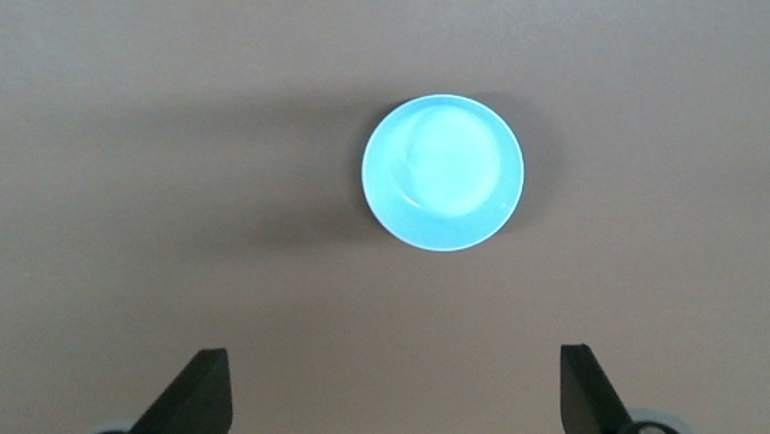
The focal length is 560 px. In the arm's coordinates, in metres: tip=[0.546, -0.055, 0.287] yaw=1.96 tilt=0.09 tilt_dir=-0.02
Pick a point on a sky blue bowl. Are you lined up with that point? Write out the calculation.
Sky blue bowl: at (444, 158)
Going straight down, the gripper lands at: (429, 154)
Offset right in the image ≈ 0.012 m
Offset up in the image ≈ -0.004 m
Image right, in the arm's axes = (cos(yaw), sin(yaw)) = (cos(1.96), sin(1.96)) = (-0.379, 0.925)
Image up, in the arm's axes = (-sin(yaw), cos(yaw)) = (-0.925, -0.379)
Move = offset right × image right + offset up × image up = 0.012 × (-0.379, 0.925) + (-0.004) × (-0.925, -0.379) = (-0.001, 0.013) m
Target = tip + move = (0.546, -0.055) + (-0.001, 0.013) = (0.545, -0.042) m
Length of the move = √((-0.001)² + 0.013²) = 0.013 m
Lined up (within 0.02 m)? 0.013 < 0.02, so yes
